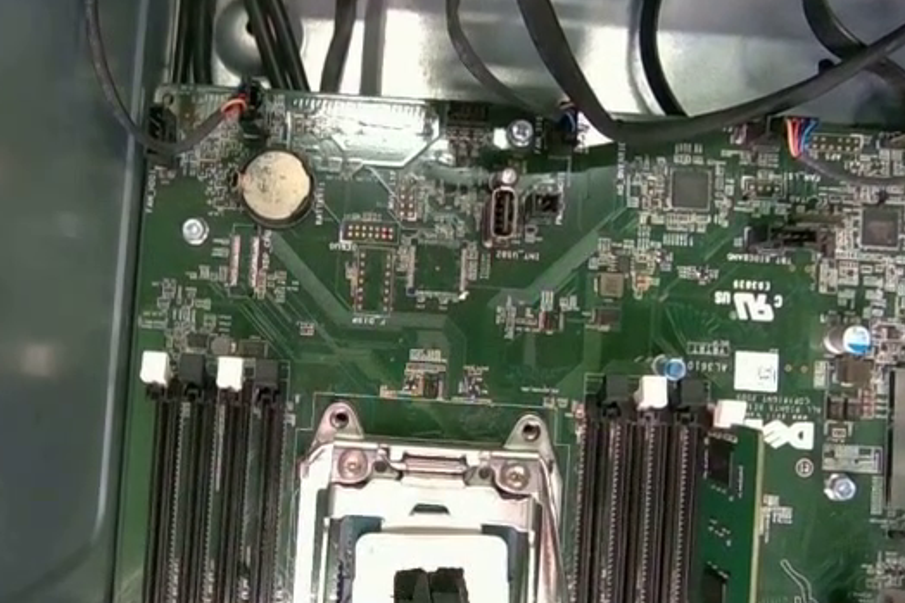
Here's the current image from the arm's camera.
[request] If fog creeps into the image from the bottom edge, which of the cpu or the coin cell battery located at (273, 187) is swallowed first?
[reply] The cpu
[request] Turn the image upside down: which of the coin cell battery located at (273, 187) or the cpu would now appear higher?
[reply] The cpu
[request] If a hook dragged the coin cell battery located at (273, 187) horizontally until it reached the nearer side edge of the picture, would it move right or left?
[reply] Left
